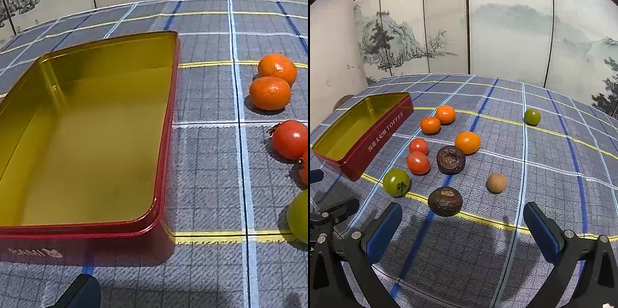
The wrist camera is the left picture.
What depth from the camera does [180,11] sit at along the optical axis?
49.2 cm

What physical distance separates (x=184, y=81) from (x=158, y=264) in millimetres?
204

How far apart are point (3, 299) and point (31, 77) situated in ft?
0.788

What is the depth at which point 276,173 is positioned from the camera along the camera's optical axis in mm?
191

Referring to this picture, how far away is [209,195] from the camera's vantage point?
0.625 ft

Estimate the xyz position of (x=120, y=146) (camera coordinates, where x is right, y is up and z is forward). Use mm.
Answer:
(-29, 6, 242)

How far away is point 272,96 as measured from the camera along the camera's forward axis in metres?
0.223

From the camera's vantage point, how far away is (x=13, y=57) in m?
0.512

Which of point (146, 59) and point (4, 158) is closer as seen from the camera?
point (4, 158)

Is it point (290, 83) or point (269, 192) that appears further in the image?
point (290, 83)

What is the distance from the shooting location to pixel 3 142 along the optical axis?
255mm

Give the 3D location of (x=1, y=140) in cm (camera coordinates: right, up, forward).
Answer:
(-15.6, 1.9, 25.4)

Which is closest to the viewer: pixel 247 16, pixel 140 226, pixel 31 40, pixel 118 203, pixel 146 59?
pixel 140 226

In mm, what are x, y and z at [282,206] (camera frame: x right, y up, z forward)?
(87, -35, 172)

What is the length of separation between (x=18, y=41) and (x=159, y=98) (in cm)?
52.4

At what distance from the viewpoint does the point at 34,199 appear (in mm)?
222

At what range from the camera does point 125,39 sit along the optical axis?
0.986ft

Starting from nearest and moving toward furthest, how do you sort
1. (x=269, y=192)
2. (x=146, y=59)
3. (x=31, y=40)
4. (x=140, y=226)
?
(x=140, y=226) → (x=269, y=192) → (x=146, y=59) → (x=31, y=40)

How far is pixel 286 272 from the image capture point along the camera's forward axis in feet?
0.460

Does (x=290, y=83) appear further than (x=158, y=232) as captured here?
Yes

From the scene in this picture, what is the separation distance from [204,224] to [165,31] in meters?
0.213

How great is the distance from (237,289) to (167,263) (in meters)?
0.046

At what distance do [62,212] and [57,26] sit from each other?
0.537 meters
